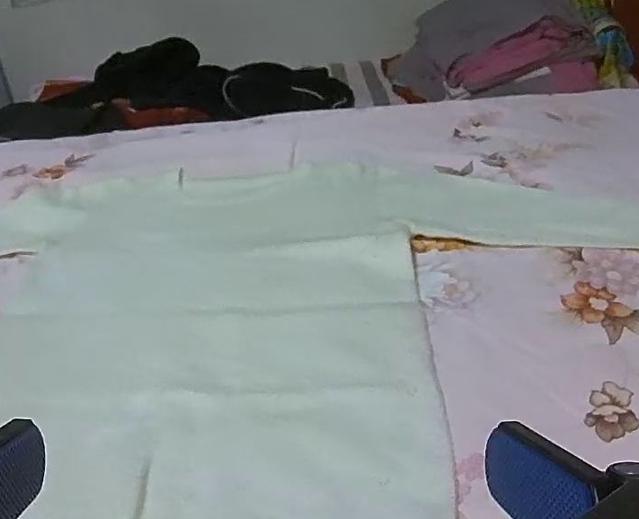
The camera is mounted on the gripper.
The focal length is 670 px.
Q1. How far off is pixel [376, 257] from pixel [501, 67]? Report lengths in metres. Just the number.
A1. 1.281

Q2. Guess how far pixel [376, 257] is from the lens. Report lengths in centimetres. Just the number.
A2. 61.8

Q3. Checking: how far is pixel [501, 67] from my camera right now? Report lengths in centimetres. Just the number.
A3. 170.7

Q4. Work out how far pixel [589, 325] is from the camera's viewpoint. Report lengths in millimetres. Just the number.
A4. 506

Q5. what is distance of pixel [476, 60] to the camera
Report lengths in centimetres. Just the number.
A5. 174.0

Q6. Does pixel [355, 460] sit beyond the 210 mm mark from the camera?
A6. Yes

